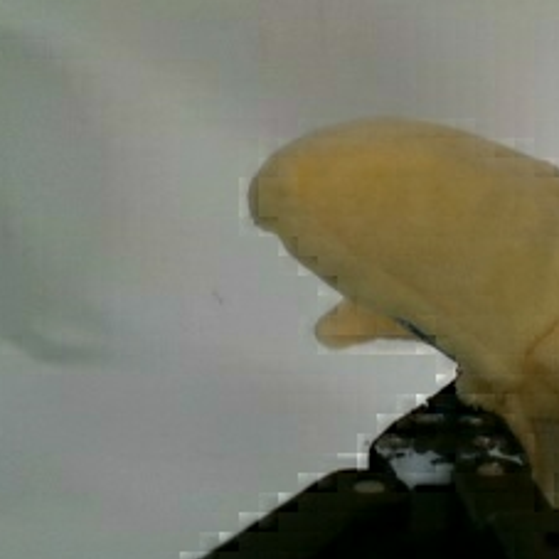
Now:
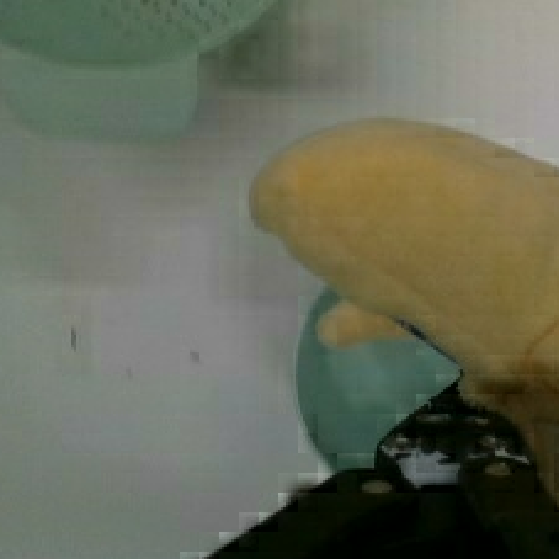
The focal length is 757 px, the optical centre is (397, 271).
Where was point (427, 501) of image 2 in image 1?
on the gripper
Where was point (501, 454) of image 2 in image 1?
on the gripper
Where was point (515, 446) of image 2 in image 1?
on the gripper
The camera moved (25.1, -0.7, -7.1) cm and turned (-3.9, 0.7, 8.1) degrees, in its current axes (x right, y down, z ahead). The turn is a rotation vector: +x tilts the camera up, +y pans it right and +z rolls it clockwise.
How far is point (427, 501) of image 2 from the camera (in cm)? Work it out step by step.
In image 1: it moves with the camera, so can't triangulate
Depth ~ 11.1 cm
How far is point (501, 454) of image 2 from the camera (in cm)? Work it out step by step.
In image 1: it moves with the camera, so can't triangulate
Depth ~ 12.0 cm
